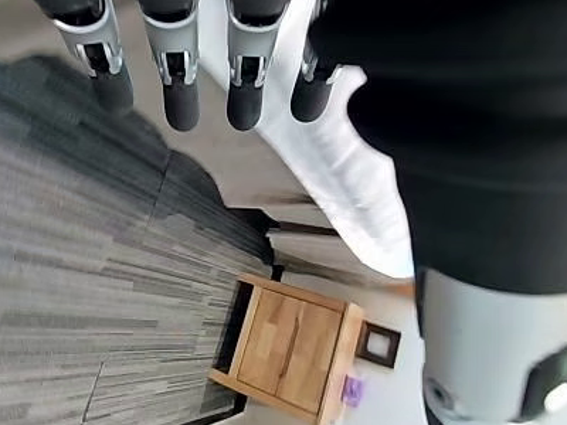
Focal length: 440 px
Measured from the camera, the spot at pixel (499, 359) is 3.8 inches away.
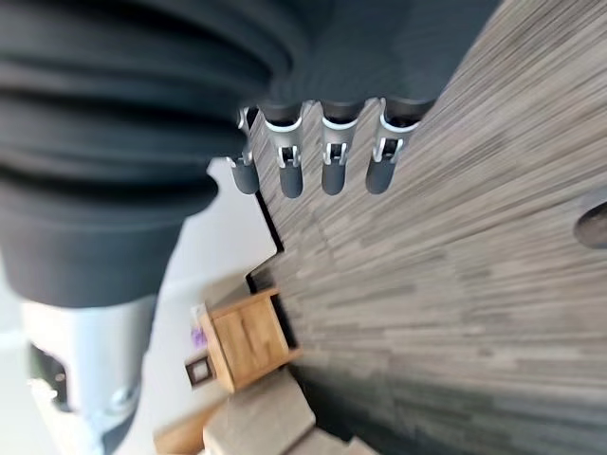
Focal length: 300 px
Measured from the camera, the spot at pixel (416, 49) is 2.9 inches away.
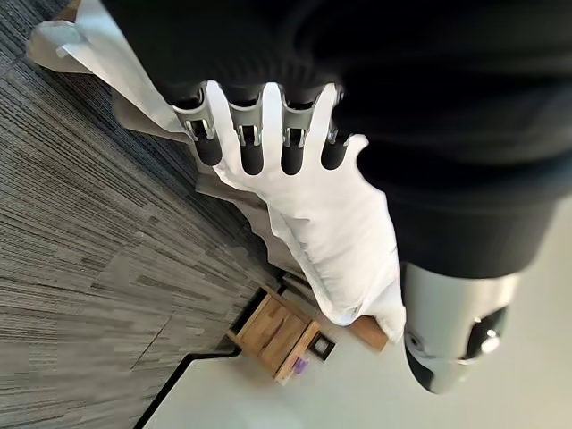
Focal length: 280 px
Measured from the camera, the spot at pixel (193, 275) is 42.2 inches away.
